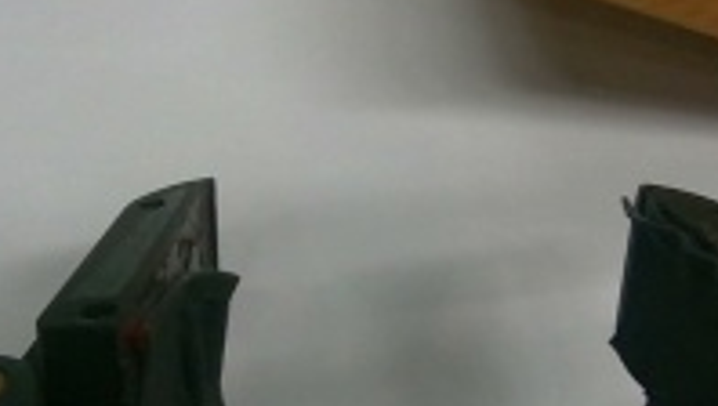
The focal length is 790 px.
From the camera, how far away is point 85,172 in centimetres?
13.5

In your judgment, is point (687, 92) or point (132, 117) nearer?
point (132, 117)

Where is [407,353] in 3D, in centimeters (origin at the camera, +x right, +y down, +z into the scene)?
(0.8, 2.4, 12.7)

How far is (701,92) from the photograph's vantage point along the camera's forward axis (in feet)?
0.566

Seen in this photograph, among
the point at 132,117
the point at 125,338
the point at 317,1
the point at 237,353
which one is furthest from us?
the point at 317,1

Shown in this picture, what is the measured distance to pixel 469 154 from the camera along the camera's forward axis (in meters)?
0.152

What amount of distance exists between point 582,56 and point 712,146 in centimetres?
3.3

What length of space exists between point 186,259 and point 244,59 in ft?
0.247

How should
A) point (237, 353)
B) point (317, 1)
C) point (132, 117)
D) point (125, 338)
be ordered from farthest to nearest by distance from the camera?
point (317, 1), point (132, 117), point (237, 353), point (125, 338)

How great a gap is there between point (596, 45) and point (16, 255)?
0.413 feet

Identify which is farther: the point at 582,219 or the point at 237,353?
the point at 582,219

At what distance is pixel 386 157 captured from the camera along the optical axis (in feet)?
0.484

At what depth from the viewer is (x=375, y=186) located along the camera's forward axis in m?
0.144

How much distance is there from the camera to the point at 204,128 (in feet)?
0.473

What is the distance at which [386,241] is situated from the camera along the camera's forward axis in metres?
0.138

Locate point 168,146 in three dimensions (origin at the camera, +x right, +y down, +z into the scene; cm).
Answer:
(-3.4, -1.0, 14.0)

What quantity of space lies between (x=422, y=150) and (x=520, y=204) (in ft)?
0.069

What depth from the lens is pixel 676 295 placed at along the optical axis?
8.8 cm

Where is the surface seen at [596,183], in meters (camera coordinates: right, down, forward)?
(0.046, -0.004, 0.153)

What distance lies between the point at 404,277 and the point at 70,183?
0.193 ft

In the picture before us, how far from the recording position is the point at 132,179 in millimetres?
136

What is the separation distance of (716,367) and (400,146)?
0.262ft
